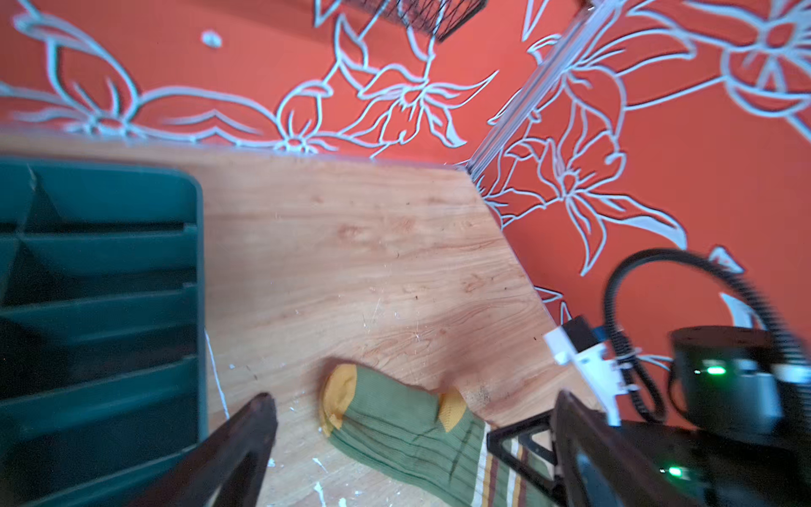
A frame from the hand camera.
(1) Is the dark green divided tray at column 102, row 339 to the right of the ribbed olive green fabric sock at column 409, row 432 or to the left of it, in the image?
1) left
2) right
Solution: 1
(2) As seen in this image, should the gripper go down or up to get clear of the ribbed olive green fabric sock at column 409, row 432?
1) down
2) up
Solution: 2
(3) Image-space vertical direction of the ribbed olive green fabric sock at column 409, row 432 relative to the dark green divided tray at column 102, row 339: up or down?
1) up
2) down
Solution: 2
